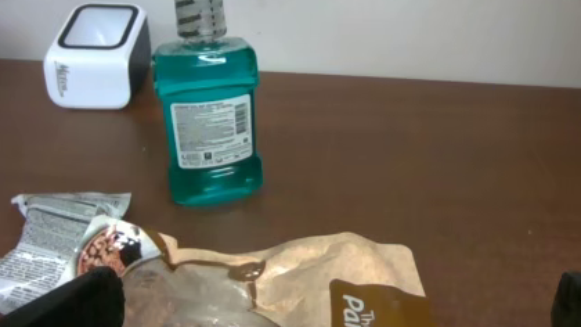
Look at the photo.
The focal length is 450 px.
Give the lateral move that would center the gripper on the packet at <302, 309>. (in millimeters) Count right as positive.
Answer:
-20
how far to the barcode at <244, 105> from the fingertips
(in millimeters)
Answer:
265
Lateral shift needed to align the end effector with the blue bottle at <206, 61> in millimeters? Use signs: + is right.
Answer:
-93
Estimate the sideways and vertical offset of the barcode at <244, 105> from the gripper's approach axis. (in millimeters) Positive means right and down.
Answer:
-73, 57
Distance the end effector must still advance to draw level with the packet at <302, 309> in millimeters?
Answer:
112
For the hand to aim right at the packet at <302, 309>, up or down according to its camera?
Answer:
down
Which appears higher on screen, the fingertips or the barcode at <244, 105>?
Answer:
the barcode at <244, 105>
